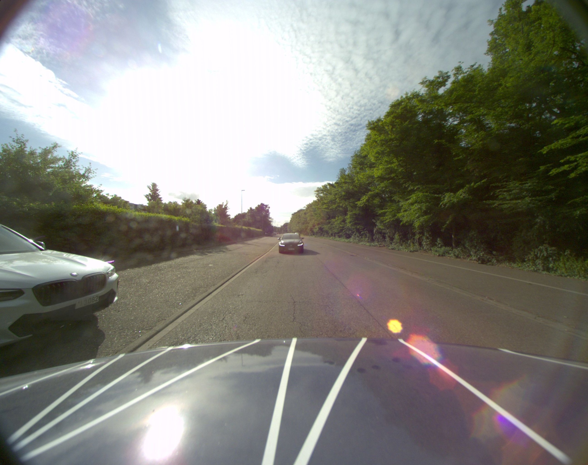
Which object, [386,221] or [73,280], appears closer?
[73,280]

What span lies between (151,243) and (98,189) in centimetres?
410

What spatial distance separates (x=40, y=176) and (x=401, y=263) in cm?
1601

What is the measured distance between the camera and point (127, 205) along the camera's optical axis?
4208 cm

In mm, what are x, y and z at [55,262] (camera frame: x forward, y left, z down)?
(3481, 4033, 471)

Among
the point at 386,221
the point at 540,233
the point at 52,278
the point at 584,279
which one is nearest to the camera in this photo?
the point at 52,278

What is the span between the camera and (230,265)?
10.2 m

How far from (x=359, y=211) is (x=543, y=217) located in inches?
820

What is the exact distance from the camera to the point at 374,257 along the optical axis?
471 inches

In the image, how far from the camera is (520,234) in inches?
364

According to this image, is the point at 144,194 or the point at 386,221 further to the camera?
the point at 144,194

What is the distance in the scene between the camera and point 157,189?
53786 millimetres

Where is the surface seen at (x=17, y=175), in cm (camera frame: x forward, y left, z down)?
(813, 1093, -233)

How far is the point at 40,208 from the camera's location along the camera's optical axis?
753 cm

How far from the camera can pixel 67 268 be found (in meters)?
3.31

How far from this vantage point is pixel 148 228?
12.4 meters

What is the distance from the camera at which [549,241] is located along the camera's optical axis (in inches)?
347

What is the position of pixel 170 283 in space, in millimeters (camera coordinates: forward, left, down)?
(6424, 3879, 1525)

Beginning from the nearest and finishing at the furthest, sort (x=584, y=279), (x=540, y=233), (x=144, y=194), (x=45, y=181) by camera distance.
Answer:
(x=584, y=279) < (x=540, y=233) < (x=45, y=181) < (x=144, y=194)

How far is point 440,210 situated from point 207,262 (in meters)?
13.9

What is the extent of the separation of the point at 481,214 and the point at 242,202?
99.8 ft

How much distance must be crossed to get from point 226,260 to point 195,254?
346 centimetres

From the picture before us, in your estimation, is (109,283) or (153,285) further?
(153,285)
